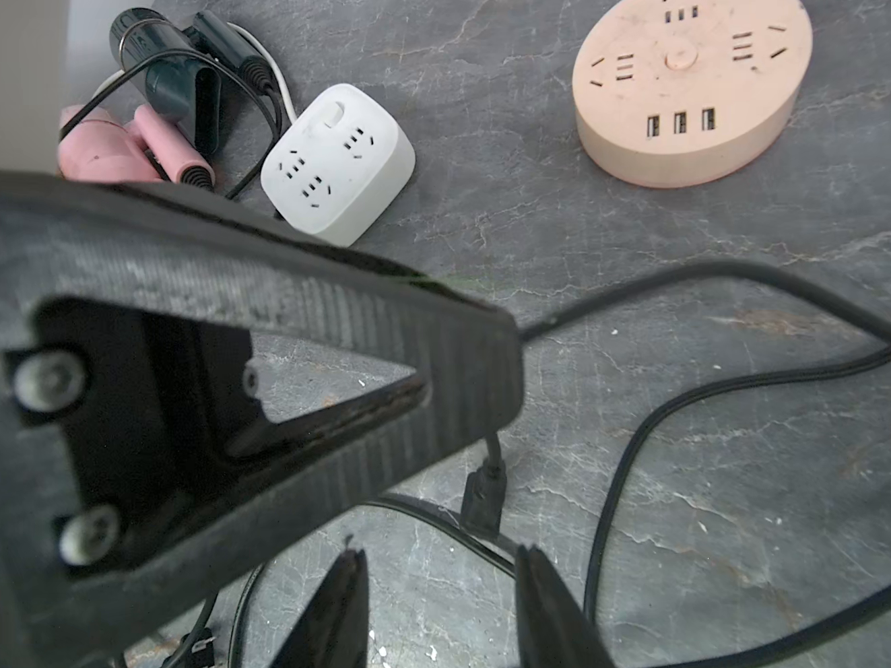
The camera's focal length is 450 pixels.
Q: What is the distance that the fingertips are from the pink blow dryer seen at (x=101, y=151)? Round it.
A: 44 cm
Q: What is the distance that the fingertips are from the round beige socket hub seen at (x=694, y=58)? Round it.
A: 25 cm
Q: What is the distance that the fingertips are from the white square power strip seen at (x=339, y=165)? Round it.
A: 26 cm
